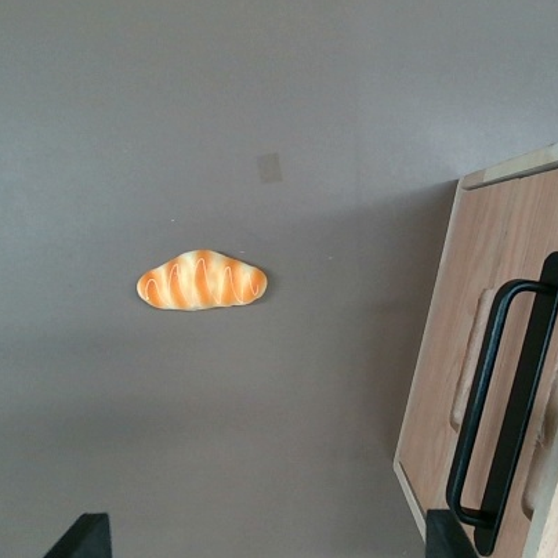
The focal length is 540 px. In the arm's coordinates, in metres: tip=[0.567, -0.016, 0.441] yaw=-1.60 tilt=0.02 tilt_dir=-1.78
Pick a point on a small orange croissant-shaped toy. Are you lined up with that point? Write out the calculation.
Small orange croissant-shaped toy: at (200, 279)
Going straight down, the gripper lands at: (284, 302)
Error right in the picture ~ -0.086 m
Error up in the picture ~ 0.031 m
Picture right, in the arm's axes = (cos(yaw), sin(yaw)) = (cos(-1.60), sin(-1.60)) = (-0.029, -1.000)
Picture up, in the arm's axes = (-sin(yaw), cos(yaw)) = (1.000, -0.029)
Move = error right * picture right + error up * picture up = -0.086 * (-0.029, -1.000) + 0.031 * (1.000, -0.029) = (0.033, 0.085) m
New position = tip + move = (0.567, -0.016) + (0.033, 0.085) = (0.600, 0.069) m
Distance to move = sqrt(0.033**2 + 0.085**2) = 0.091 m
Lined up (within 0.02 m)? 0.091 >= 0.02, so no
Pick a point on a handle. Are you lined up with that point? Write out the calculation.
Handle: at (486, 518)
Going straight down, the gripper lands at: (284, 302)
Error right in the picture ~ 0.136 m
Error up in the picture ~ -0.110 m
Picture right, in the arm's axes = (cos(yaw), sin(yaw)) = (cos(-1.60), sin(-1.60)) = (-0.029, -1.000)
Picture up, in the arm's axes = (-sin(yaw), cos(yaw)) = (1.000, -0.029)
Move = error right * picture right + error up * picture up = 0.136 * (-0.029, -1.000) + (-0.110) * (1.000, -0.029) = (-0.114, -0.133) m
New position = tip + move = (0.567, -0.016) + (-0.114, -0.133) = (0.453, -0.149) m
Distance to move = sqrt((-0.114)**2 + (-0.133)**2) = 0.175 m
Lined up (within 0.02 m)? 0.175 >= 0.02, so no
